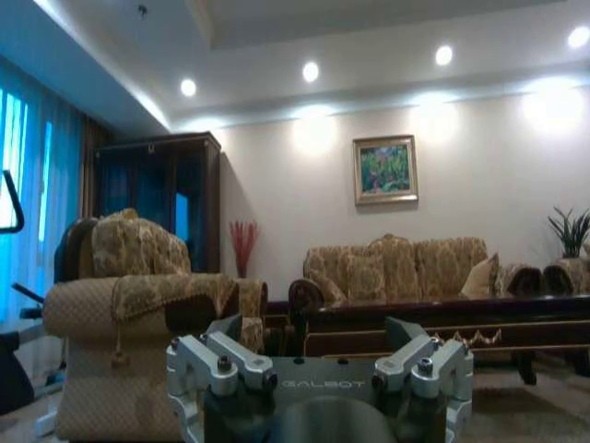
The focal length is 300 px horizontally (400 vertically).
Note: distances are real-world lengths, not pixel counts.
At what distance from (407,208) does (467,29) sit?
1.587 meters

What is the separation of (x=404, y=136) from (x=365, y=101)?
2.035ft

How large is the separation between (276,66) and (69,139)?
268.2 cm

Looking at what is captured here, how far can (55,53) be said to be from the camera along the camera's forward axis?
2.825 m

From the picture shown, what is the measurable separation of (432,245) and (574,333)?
189.0 cm

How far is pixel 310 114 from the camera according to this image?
408.9cm

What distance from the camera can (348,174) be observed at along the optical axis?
3.925 meters

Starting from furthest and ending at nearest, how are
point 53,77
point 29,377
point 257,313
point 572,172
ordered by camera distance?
point 572,172
point 53,77
point 29,377
point 257,313

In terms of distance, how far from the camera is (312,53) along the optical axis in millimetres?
3383

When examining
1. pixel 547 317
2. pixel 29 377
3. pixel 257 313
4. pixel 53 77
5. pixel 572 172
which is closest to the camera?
pixel 547 317

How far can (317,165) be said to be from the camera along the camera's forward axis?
398.3cm

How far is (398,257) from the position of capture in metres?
3.443

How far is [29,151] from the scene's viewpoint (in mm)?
3261

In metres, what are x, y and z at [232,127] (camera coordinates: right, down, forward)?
(-0.933, -0.988, 4.183)

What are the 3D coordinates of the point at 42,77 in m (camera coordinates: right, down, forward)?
(-2.718, -1.145, 3.149)

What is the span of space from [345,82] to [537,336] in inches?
118.37

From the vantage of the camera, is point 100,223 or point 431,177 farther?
point 431,177

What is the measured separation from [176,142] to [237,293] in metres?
2.592

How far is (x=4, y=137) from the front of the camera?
3014mm

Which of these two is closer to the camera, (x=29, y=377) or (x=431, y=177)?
(x=29, y=377)

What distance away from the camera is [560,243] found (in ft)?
11.618

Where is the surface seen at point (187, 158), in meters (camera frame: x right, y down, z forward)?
(-1.411, -0.603, 3.764)

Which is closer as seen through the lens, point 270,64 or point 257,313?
point 257,313
